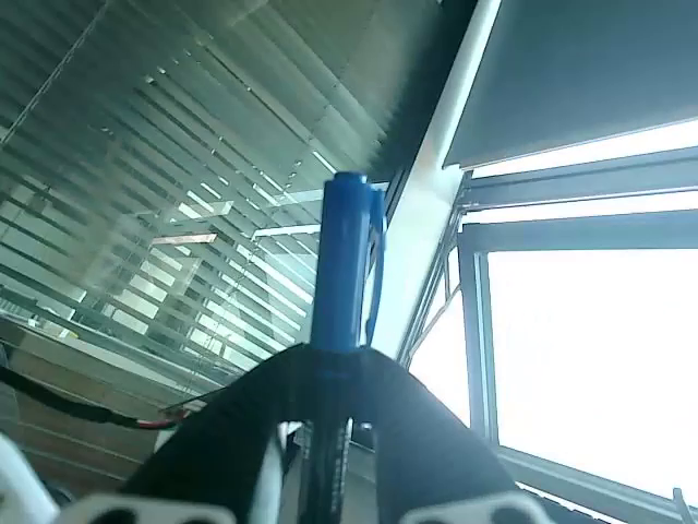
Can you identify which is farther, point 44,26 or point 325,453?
point 44,26

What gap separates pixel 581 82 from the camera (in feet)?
2.195

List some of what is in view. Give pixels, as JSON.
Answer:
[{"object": "pen", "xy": [348, 262]}, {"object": "window", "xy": [589, 317]}]

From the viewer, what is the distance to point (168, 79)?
2.098 ft

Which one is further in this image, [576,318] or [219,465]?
[576,318]

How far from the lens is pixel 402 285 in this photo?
821mm

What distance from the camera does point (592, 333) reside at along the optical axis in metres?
0.688

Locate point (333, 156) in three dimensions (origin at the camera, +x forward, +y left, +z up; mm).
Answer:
(783, 50, 169)

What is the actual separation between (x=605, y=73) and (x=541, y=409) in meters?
0.479

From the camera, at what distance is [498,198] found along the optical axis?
2.591ft

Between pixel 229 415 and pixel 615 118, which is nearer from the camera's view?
pixel 229 415

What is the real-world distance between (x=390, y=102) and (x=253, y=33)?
250mm

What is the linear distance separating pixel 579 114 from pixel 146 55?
56.3 cm

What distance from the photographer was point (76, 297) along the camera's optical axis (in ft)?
1.908

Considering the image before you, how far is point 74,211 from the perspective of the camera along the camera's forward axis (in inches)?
22.88

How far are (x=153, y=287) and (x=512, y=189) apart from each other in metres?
0.543

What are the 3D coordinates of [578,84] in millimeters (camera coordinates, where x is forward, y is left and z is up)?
(673, -291, 242)

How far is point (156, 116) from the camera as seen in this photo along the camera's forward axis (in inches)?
24.95
